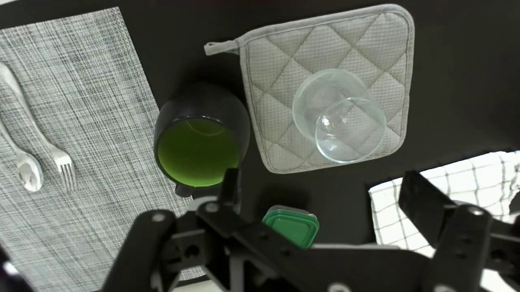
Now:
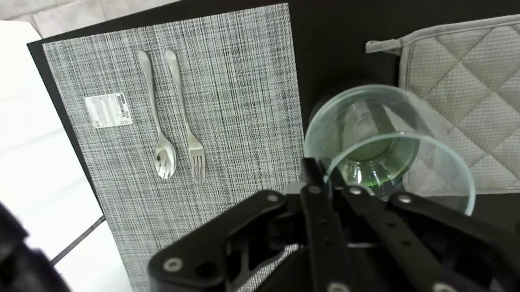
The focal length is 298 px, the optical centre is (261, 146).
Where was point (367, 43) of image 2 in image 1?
[205, 45]
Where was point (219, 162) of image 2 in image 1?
[90, 167]
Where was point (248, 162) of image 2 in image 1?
[120, 164]
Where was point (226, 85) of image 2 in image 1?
[75, 93]
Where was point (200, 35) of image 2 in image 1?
[29, 44]
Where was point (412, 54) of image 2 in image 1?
[249, 54]
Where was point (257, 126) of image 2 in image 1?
[120, 130]
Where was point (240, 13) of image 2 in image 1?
[67, 20]
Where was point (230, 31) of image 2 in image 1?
[62, 39]
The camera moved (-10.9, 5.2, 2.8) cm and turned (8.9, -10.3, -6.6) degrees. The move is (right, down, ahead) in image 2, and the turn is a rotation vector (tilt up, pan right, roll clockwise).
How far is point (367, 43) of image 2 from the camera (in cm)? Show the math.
Match in image 1: (205, 45)
Lens distortion: small
With the camera's turn undone = (205, 45) rotated by (-8.9, 10.3, 6.6) degrees = (269, 93)
Shift in x = 269 − 367 = -98 px
Pixels from centre = 269 − 261 = 8 px
Depth = (focal length × move right − pixels from centre × move ahead) ÷ shift = (298 × (-10.9) − 8 × 2.8) ÷ (-98) = (-3248.2 − 22.4) ÷ (-98) = -3270.6 ÷ (-98) = 33.4 cm
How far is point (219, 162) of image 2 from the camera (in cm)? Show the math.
Match in image 1: (90, 167)
Lens distortion: small
With the camera's turn undone = (90, 167) rotated by (-8.9, 10.3, 6.6) degrees = (149, 195)
Shift in x = 149 − 219 = -70 px
Pixels from centre = 149 − 261 = -112 px
Depth = (focal length × move right − pixels from centre × move ahead) ÷ shift = (298 × (-10.9) − (-112) × 2.8) ÷ (-70) = (-3248.2 − (-313.6)) ÷ (-70) = -2934.6 ÷ (-70) = 41.9 cm
